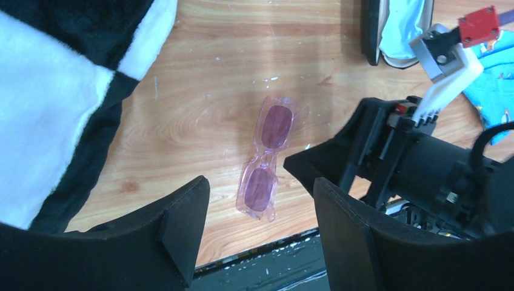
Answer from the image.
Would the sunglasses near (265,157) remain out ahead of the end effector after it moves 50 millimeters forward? yep
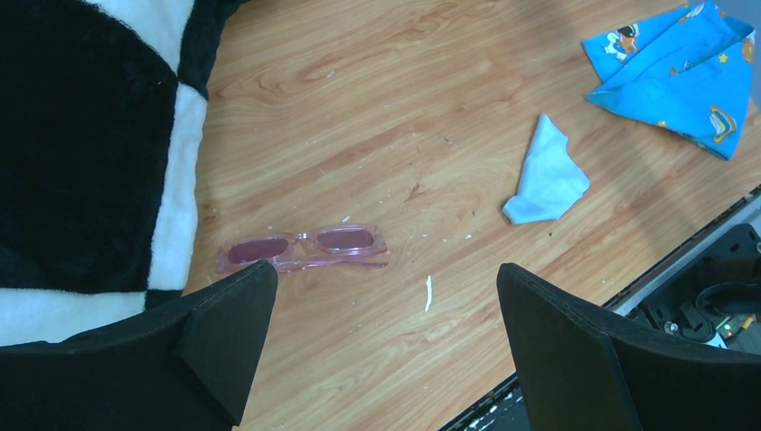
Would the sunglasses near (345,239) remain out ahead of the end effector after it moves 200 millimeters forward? nope
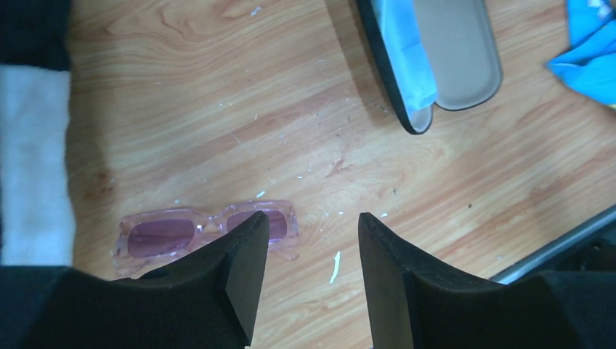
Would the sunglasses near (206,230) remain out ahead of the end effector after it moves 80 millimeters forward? nope
